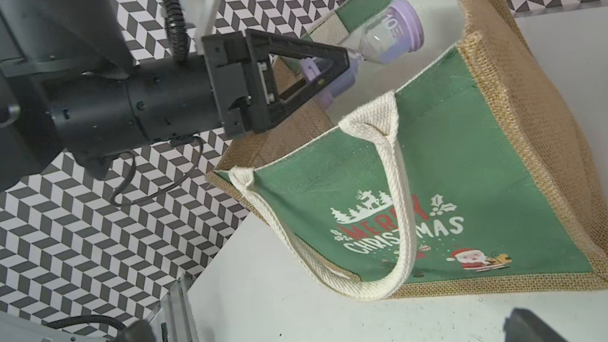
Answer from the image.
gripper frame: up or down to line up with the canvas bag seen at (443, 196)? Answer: down
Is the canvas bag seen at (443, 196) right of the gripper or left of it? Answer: right
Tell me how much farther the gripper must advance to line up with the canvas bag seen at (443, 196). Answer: ~0.138 m
